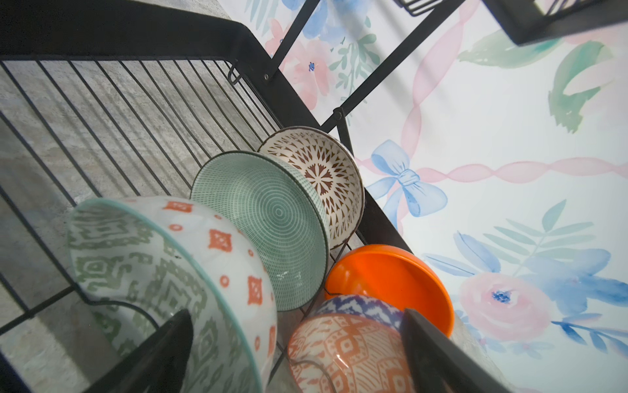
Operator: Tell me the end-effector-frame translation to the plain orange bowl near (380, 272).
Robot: Right by 8.7 centimeters; down by 7.7 centimeters; forward by 10.4 centimeters
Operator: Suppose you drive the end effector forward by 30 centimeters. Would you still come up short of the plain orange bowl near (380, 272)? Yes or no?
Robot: No
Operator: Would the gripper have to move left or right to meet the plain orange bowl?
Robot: right
